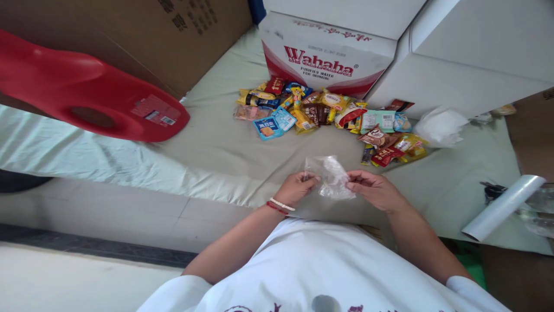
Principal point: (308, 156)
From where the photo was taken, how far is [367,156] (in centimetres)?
41.9

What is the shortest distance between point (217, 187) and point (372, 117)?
52.0cm

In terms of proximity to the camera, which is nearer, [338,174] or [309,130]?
[338,174]

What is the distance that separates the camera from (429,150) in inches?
17.46

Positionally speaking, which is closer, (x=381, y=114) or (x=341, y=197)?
(x=341, y=197)

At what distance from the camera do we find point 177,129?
0.396 m

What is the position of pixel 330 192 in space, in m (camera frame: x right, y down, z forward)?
(0.049, 0.108, 0.308)

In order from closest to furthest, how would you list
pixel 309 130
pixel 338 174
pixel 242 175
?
pixel 338 174 < pixel 242 175 < pixel 309 130

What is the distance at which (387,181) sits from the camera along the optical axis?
279 millimetres

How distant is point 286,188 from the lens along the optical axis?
0.293m

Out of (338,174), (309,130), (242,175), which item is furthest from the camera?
(309,130)

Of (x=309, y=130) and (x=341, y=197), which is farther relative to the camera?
(x=309, y=130)

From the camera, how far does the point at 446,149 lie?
17.14 inches

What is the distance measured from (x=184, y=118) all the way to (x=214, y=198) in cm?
31.5

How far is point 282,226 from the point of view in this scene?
0.374 m

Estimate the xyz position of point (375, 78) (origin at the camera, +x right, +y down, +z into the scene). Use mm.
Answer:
(186, -290, 385)

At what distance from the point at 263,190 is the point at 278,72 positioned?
483 mm

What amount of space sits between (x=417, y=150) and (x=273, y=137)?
0.447 m

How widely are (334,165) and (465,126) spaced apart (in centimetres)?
45.8

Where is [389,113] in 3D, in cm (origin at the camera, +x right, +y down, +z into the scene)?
(25.6, -17.9, 43.5)

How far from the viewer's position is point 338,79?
1.350 feet

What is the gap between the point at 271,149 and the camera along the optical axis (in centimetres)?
41.0

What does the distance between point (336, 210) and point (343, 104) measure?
0.390 meters
